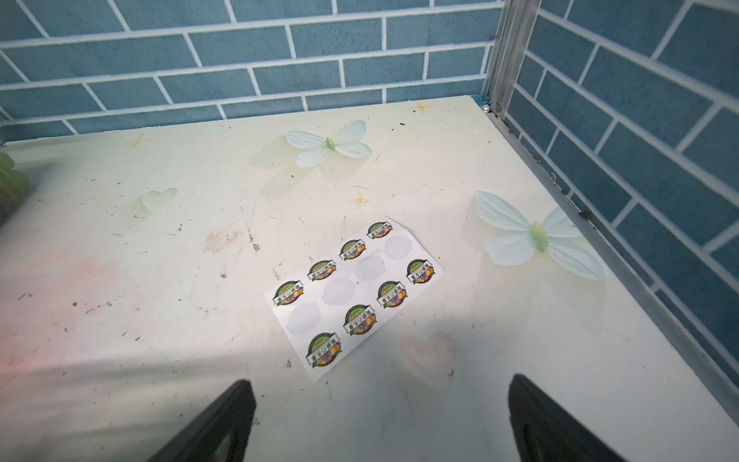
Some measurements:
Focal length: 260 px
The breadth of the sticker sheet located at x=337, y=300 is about 2.8 inches.
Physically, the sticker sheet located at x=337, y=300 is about 4.8 inches in length.
